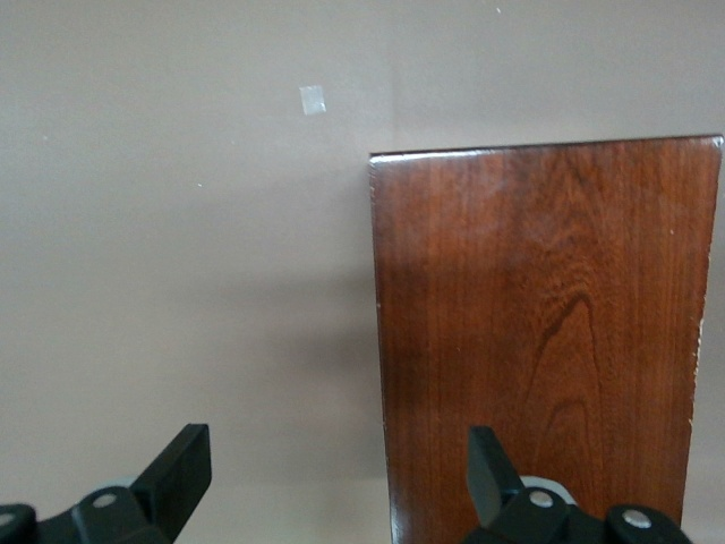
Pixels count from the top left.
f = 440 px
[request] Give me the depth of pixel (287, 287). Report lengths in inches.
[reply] approximately 21.5 in
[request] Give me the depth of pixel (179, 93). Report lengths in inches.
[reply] approximately 19.6 in
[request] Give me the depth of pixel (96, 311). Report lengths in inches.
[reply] approximately 21.6 in
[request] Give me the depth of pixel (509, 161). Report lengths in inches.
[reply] approximately 12.4 in
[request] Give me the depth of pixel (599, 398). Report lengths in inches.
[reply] approximately 14.0 in
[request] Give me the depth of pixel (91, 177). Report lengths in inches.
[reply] approximately 20.2 in
